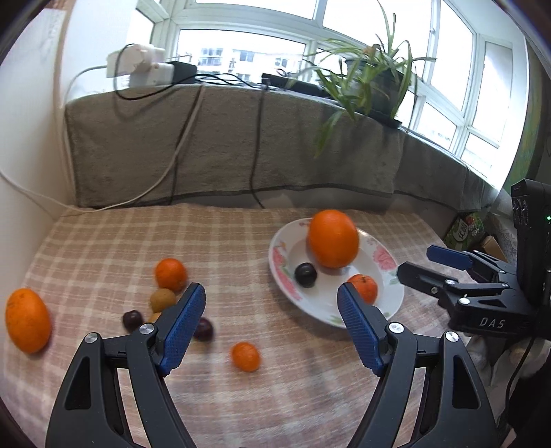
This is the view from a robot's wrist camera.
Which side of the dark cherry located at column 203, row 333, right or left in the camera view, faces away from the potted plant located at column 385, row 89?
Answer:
Left.
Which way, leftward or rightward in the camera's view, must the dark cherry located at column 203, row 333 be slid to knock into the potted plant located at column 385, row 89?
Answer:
Rightward.
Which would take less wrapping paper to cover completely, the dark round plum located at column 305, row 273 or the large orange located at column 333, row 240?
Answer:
The dark round plum.
